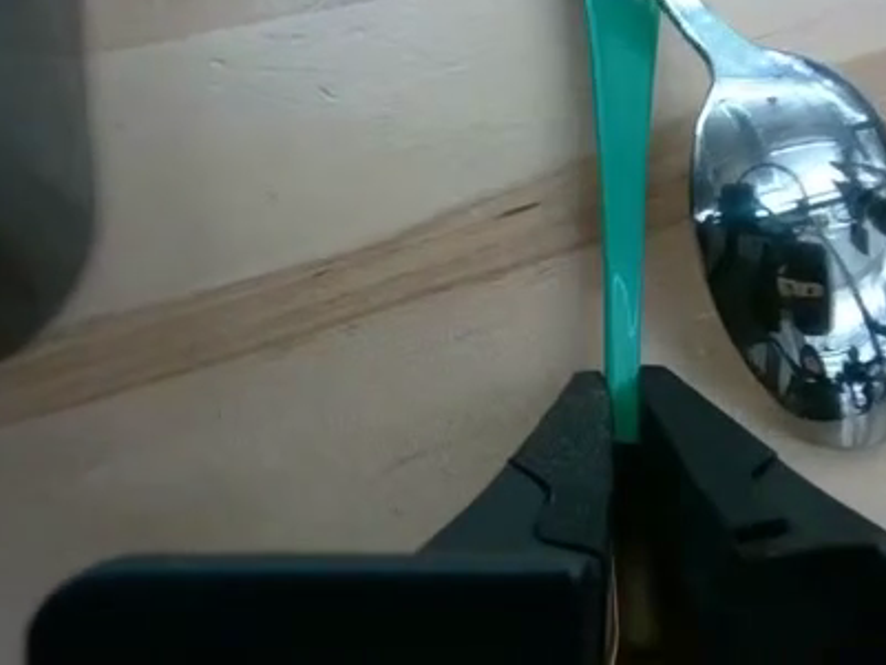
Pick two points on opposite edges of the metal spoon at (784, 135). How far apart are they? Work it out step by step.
True size ≈ 3.0 cm
Opposite edges: (691, 167), (871, 106)
Apparent size = √((871 - 691)² + (167 - 106)²) = 190 px
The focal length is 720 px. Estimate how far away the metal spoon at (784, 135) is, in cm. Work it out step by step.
Depth = focal length × true size / apparent size = 720 × 3.0 / 190 = 11.4 cm
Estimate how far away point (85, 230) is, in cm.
10.9
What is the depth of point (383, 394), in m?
0.11
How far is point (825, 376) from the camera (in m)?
0.11
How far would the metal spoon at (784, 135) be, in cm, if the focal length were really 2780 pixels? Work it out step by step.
Depth = focal length × true size / apparent size = 2780 × 3.0 / 190 = 43.9 cm
